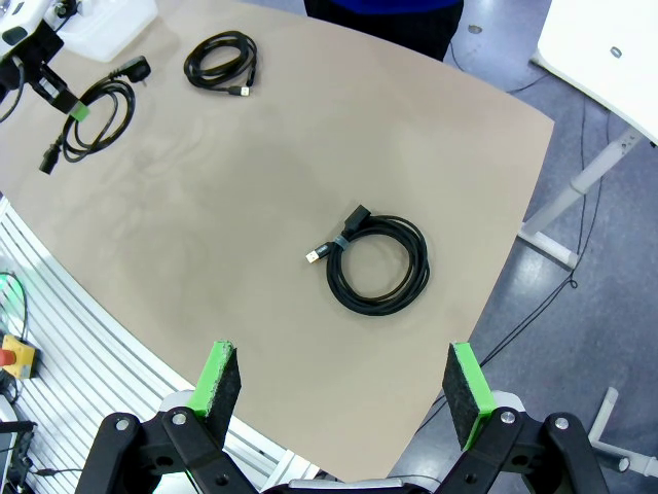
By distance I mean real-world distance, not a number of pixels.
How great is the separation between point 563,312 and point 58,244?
156.6 centimetres

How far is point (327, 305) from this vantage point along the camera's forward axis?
1.471 feet

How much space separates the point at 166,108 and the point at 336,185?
33.5 cm

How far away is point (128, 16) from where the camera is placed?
22.45 inches

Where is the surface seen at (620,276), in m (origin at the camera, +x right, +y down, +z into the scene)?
(1.234, 0.088, 1.245)

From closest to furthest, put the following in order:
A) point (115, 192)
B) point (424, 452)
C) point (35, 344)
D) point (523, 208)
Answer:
point (523, 208)
point (115, 192)
point (35, 344)
point (424, 452)

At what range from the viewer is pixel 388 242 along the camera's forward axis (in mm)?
462

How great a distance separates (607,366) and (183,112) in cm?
163.2

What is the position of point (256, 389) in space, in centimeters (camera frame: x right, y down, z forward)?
(-9.1, 16.3, 42.8)

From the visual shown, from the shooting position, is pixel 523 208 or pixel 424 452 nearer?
pixel 523 208

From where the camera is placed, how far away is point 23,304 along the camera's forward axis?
64.8 cm

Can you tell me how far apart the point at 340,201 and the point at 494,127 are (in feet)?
0.85

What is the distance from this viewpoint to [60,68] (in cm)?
64.6

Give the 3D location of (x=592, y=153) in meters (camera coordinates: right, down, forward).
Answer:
(1.240, -0.482, 1.410)

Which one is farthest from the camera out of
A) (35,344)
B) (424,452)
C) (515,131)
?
(424,452)

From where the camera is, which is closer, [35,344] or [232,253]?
[232,253]

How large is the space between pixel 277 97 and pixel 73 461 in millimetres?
804

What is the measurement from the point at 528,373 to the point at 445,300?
40.79 inches

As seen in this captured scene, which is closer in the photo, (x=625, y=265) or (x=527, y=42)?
(x=625, y=265)

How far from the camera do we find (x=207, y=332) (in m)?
0.45

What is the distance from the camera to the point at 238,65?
547 mm

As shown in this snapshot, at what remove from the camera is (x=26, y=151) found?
58.2cm

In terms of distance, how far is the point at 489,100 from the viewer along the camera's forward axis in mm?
507
